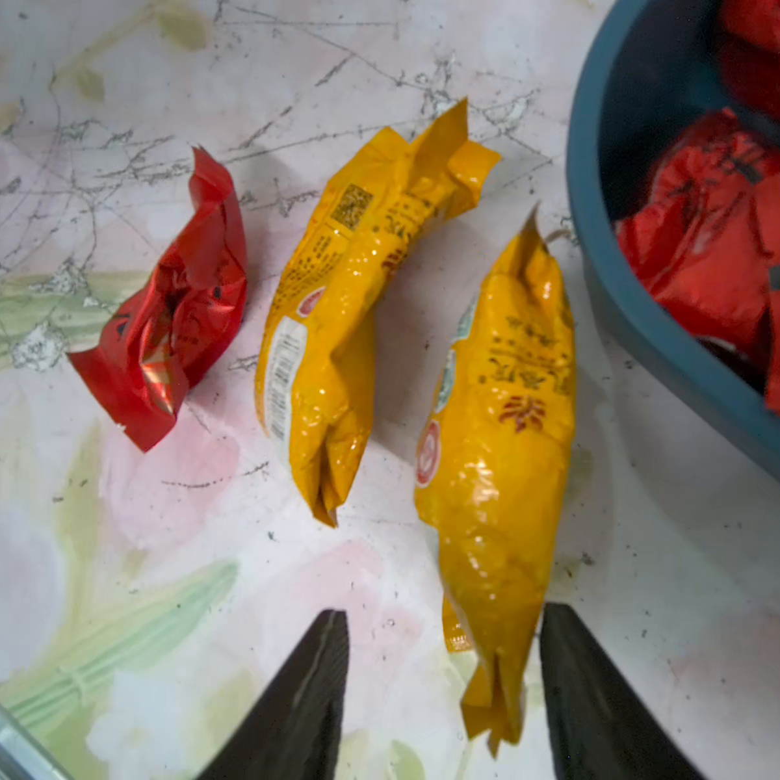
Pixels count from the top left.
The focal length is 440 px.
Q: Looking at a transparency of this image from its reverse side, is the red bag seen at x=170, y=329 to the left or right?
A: Right
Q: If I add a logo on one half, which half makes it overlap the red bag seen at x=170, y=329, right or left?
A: Left
